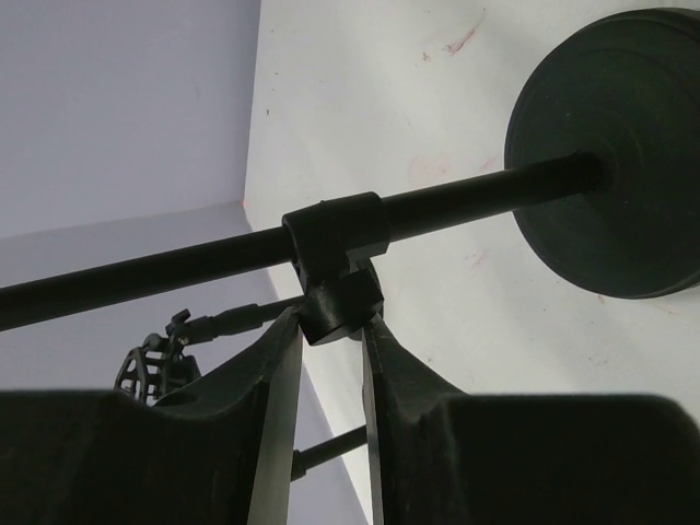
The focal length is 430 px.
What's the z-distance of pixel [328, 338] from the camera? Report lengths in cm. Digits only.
13.3

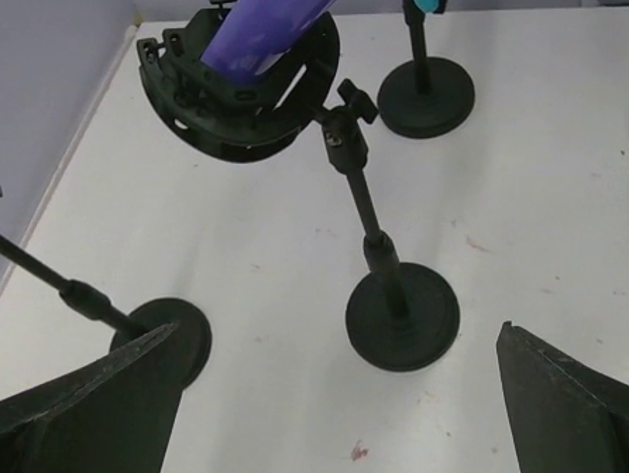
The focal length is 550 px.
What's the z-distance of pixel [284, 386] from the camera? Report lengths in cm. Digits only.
53.0

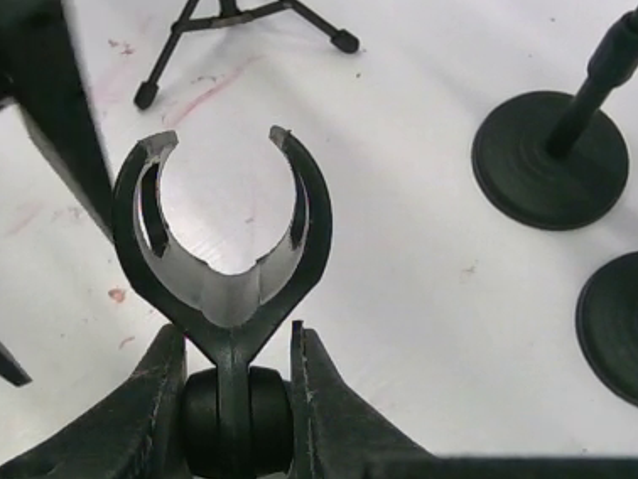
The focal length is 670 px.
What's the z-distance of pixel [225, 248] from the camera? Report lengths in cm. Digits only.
47.3

